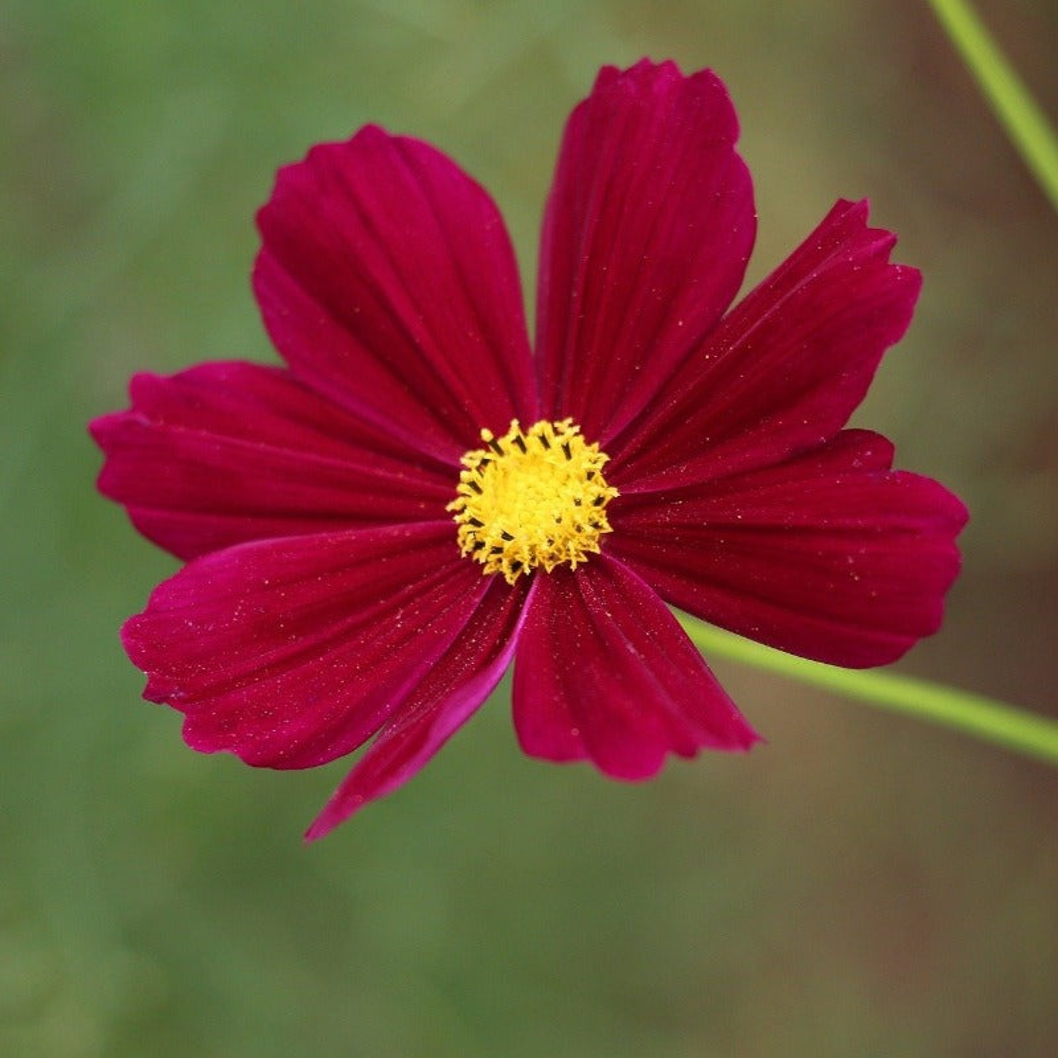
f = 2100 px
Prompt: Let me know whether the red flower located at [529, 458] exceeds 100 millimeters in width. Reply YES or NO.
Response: NO.

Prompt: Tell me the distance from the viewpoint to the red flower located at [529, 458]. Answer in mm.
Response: 172

